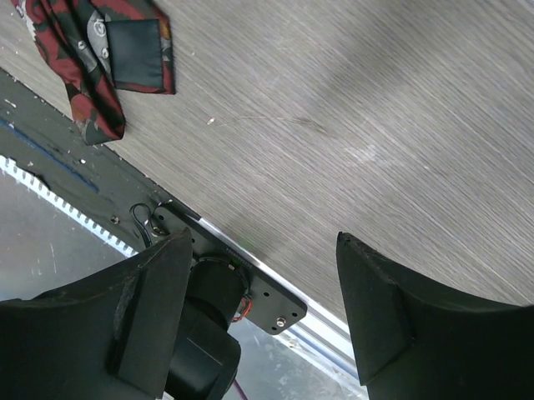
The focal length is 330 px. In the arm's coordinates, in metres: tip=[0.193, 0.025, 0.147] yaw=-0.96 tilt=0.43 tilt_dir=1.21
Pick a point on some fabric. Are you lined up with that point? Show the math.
Fabric: pixel (77, 33)
Spot straight below the gripper: (307, 140)
Error right in the image ~ -0.188 m
Error up in the image ~ 0.074 m
Image right, in the arm's axes = (cos(yaw), sin(yaw)) = (cos(-0.96), sin(-0.96)) = (0.574, -0.819)
Image up, in the arm's axes = (-sin(yaw), cos(yaw)) = (0.819, 0.574)
Move = error right * image right + error up * image up = -0.188 * (0.574, -0.819) + 0.074 * (0.819, 0.574) = (-0.047, 0.196) m
New position = tip + move = (0.193, 0.025) + (-0.047, 0.196) = (0.146, 0.221) m
Length of the move = sqrt((-0.047)**2 + 0.196**2) = 0.202 m
Lined up (within 0.02 m)? 0.202 >= 0.02, so no
